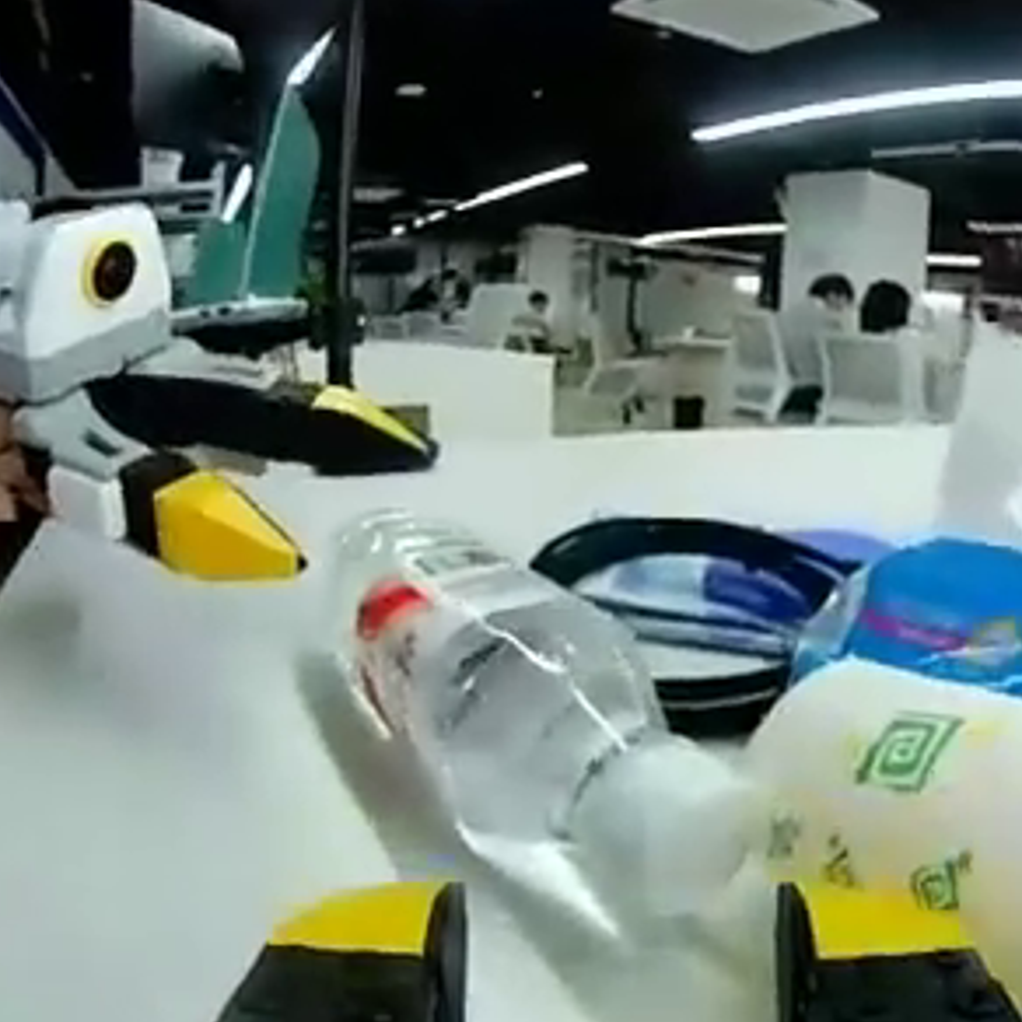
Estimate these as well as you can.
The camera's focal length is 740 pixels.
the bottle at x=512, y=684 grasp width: 5.8 cm
